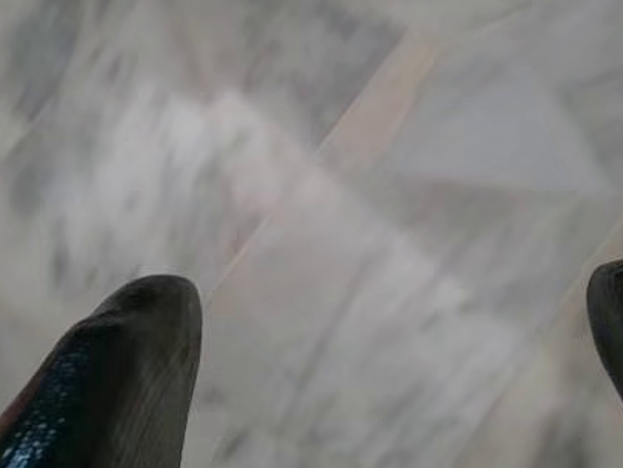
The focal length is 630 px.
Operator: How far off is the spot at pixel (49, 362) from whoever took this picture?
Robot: 68 mm
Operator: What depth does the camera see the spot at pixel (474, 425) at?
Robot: 652 mm
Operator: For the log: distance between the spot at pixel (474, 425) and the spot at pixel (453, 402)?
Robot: 33 mm
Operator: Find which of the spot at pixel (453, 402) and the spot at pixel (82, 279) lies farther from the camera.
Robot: The spot at pixel (82, 279)
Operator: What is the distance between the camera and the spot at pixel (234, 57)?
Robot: 792 mm
